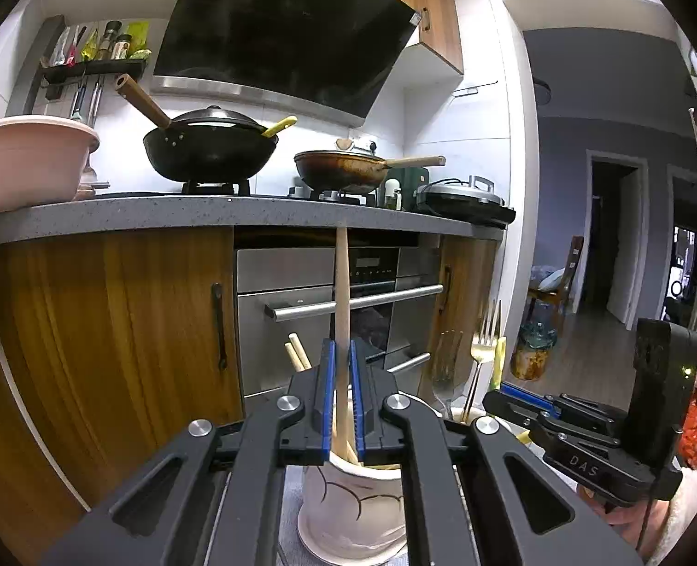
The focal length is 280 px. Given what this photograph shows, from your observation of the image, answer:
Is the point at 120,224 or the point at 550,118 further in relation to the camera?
the point at 550,118

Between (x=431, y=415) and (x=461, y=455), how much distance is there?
0.016 metres

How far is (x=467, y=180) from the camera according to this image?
1.133m

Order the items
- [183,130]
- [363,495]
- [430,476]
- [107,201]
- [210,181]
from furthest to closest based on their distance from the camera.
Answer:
[210,181]
[183,130]
[107,201]
[363,495]
[430,476]

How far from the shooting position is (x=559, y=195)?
8.536ft

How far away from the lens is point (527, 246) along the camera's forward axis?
3.455 feet

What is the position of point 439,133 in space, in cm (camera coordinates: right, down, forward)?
(45.1, -72.7, 120.3)

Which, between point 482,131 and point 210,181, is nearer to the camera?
point 210,181

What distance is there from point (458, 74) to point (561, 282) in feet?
5.247

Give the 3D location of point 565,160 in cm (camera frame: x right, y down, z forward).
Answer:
(266.1, -147.7, 245.1)

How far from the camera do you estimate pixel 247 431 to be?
0.066 m

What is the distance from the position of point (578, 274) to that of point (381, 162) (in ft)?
10.390

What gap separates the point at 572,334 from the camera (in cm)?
202.1

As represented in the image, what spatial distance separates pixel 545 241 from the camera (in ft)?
9.255

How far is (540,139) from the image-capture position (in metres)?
2.646

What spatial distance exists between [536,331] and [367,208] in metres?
1.361

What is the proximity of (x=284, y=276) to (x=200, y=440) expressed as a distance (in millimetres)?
450

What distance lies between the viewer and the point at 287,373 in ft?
1.819

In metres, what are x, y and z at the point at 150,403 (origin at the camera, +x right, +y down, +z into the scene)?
(-0.344, 0.213, 0.374)

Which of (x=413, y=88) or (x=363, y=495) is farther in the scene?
(x=413, y=88)

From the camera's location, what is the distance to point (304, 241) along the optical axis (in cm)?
52.8

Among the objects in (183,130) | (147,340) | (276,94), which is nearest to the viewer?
(147,340)

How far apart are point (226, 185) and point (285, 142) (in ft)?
1.471
